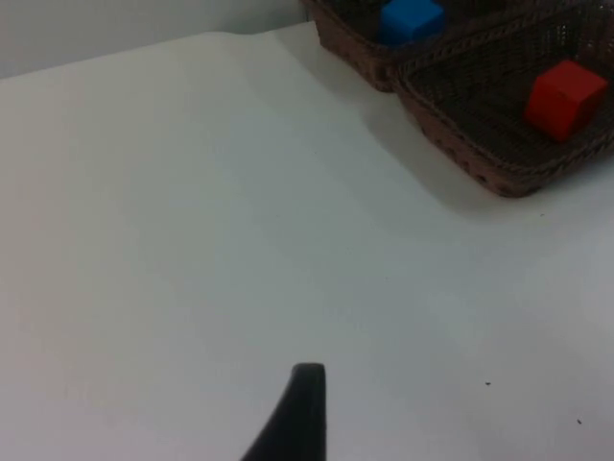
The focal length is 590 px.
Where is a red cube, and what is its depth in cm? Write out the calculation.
Pixel: (564, 95)
Edge pixels: (534, 82), (590, 115)
Size in pixels = sqrt((590 - 534)^2 + (115 - 82)^2) = 65 px
Real size: about 6.3 cm
Distance from the camera = focal length * real size / size in pixels = 590 * 6.3 / 65 = 57.2 cm
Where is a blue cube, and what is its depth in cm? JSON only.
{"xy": [413, 19], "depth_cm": 63.1}
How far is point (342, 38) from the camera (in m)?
0.63
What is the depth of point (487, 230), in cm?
52.4
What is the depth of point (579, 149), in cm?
49.4
